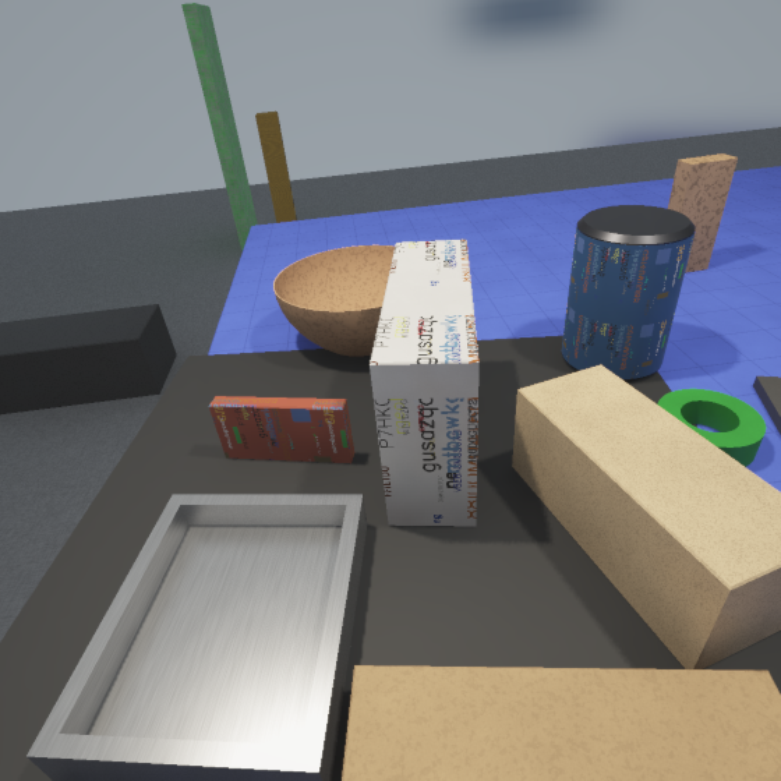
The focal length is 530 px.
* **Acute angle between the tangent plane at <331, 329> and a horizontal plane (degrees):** 73°
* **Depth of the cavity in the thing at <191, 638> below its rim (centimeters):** 1.6 cm
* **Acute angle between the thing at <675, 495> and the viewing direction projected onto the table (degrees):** 18°
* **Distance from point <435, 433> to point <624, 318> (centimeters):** 18.5 cm
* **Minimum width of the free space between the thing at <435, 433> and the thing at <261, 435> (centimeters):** 2.8 cm
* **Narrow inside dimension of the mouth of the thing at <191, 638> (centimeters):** 9.2 cm
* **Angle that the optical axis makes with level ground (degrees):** 35°
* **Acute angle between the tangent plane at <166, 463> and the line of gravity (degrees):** 90°
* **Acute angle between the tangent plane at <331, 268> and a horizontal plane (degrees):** 75°
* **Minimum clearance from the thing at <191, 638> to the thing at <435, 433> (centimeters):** 1.2 cm
